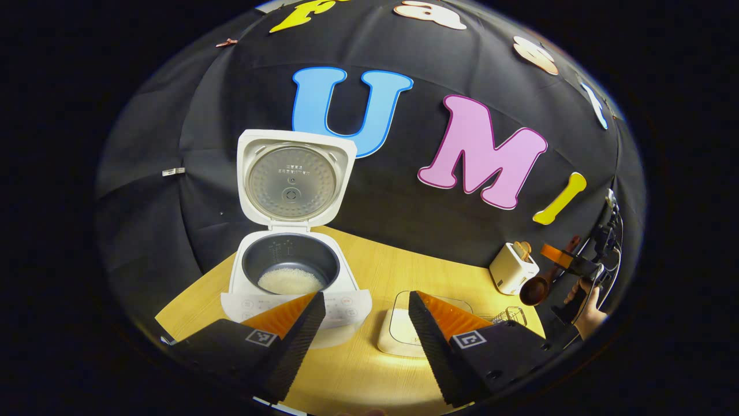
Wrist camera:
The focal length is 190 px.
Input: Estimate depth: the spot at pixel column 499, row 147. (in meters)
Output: 0.382 meters or so.
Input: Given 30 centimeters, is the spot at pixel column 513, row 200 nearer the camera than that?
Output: No
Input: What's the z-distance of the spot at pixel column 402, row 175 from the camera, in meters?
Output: 0.506 meters.
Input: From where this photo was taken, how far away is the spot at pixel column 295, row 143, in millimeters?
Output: Close to 306 millimeters.
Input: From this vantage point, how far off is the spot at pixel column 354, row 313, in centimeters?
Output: Estimated at 22.4 centimeters.
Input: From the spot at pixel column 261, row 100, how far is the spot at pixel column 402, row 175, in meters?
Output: 0.536 meters
